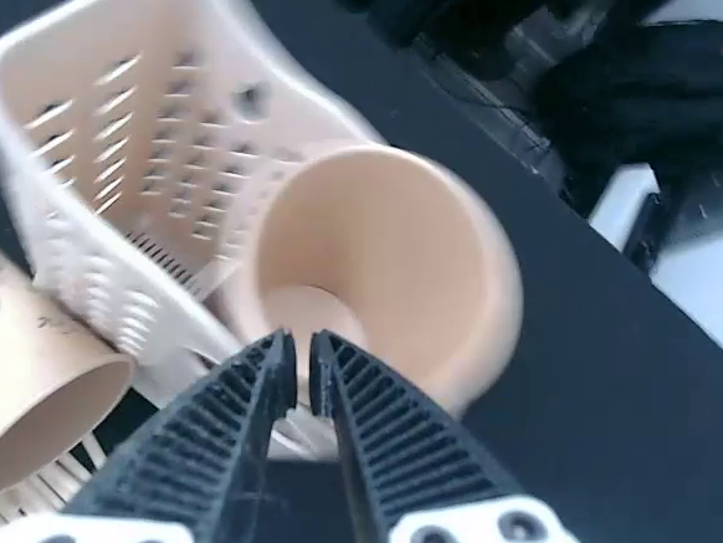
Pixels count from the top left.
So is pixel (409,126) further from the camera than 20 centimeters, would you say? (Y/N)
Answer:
Y
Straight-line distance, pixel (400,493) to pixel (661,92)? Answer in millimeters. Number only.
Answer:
1197
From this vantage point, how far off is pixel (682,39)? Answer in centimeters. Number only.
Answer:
107.2
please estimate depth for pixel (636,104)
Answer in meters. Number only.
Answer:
1.092
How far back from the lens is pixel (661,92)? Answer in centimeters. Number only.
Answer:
107.4
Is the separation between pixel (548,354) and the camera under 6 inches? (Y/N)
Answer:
N
